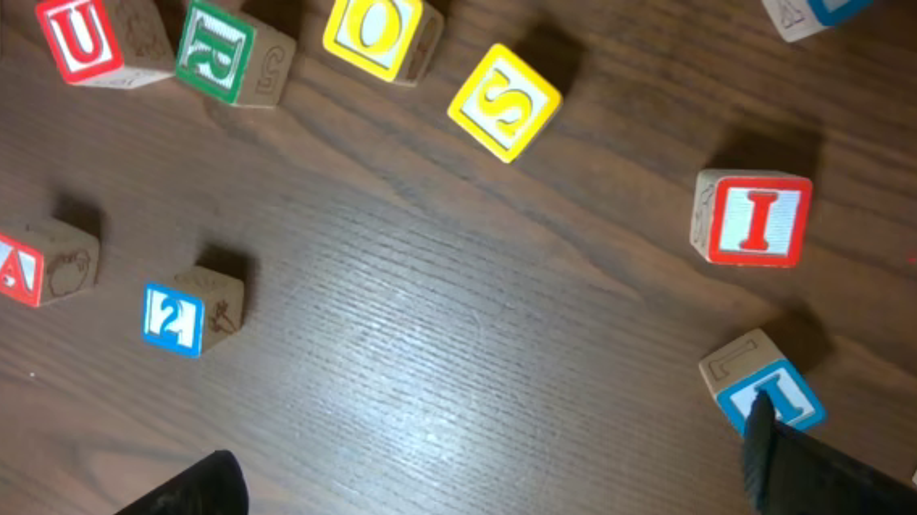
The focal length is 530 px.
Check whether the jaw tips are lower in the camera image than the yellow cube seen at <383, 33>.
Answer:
Yes.
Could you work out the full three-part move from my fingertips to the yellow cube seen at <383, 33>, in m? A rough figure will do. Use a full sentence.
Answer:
In the end effector's own frame, reaching the yellow cube seen at <383, 33> takes a move of 0.03 meters left, 0.08 meters up and 0.13 meters forward.
